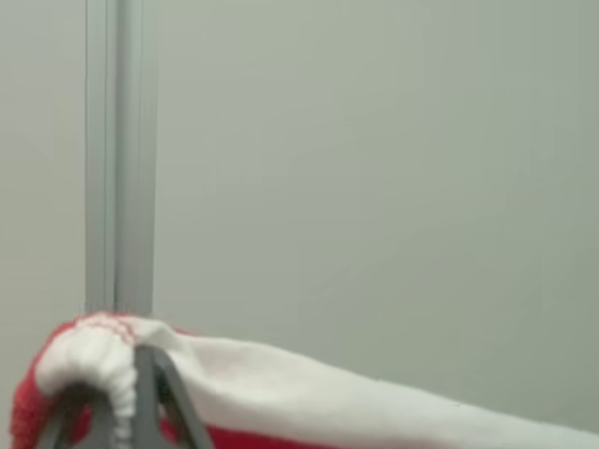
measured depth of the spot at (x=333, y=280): 0.697 metres.
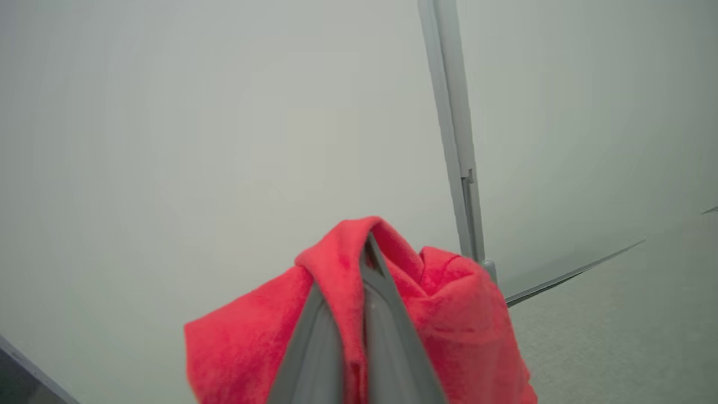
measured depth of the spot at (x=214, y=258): 0.535 metres.
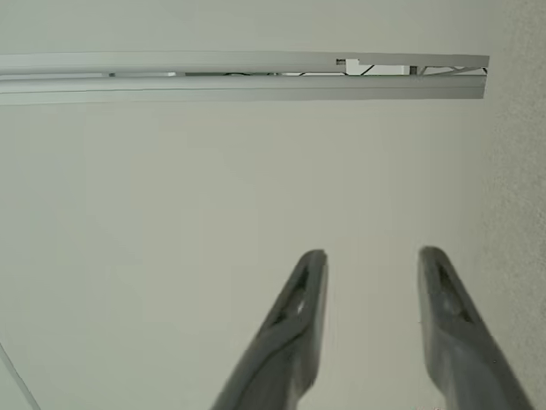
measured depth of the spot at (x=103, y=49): 0.732 metres.
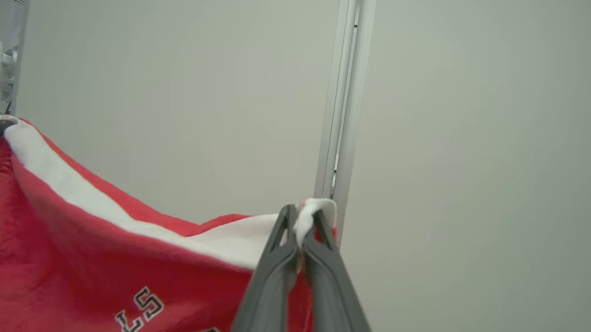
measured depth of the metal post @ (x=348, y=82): 0.572 metres.
